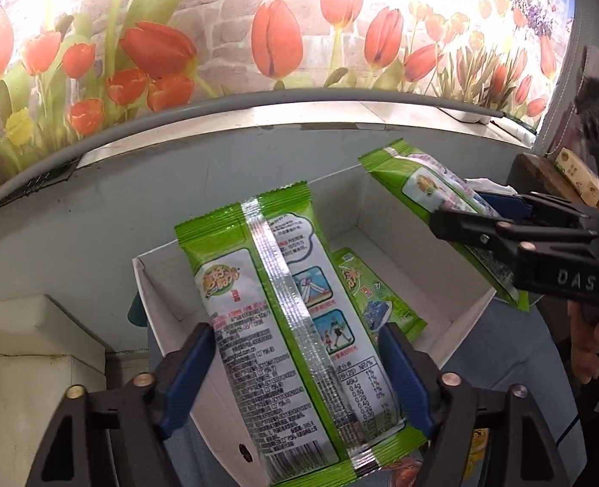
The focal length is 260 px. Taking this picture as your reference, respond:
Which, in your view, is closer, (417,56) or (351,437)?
(351,437)

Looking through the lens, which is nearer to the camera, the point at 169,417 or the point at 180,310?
the point at 169,417

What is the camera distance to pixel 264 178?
39.3cm

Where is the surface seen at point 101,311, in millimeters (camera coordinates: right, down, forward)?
(-503, 167, 509)

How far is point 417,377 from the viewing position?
0.07m

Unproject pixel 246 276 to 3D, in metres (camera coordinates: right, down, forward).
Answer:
(-0.025, 0.016, 0.121)

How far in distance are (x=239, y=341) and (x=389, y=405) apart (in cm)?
7.3

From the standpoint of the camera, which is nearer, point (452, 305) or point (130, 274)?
point (452, 305)

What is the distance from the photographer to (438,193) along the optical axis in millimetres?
144

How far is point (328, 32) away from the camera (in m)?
0.24

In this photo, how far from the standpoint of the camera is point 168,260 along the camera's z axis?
0.21m

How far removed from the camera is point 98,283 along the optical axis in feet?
1.44

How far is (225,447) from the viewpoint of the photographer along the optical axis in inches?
4.91

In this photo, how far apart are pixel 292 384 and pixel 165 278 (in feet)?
0.57

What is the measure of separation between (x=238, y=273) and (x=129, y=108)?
0.25 meters

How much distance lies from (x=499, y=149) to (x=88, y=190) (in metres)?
0.84

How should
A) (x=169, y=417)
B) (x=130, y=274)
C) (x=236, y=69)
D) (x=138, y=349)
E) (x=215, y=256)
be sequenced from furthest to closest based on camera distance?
(x=138, y=349) > (x=130, y=274) > (x=236, y=69) > (x=215, y=256) > (x=169, y=417)

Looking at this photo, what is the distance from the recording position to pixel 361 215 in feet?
1.21

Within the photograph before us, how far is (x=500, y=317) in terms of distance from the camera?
0.979ft

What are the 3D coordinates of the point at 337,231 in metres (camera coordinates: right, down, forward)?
(0.052, -0.017, 0.362)

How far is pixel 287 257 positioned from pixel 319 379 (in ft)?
0.19

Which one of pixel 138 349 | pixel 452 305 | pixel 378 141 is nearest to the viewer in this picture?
pixel 452 305

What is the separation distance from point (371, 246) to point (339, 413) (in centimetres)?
29.5
